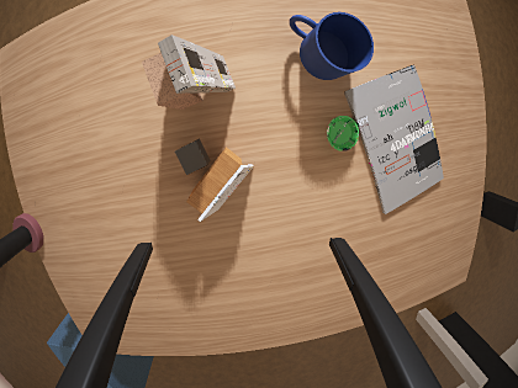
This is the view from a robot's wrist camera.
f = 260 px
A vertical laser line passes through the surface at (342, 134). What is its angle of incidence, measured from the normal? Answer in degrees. 1°
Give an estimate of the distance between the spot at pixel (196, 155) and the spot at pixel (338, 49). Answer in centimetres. 29.6cm
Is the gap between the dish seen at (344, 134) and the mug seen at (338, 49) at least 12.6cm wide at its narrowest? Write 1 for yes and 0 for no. 0
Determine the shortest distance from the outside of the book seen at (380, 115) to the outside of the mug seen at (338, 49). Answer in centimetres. 2.6cm
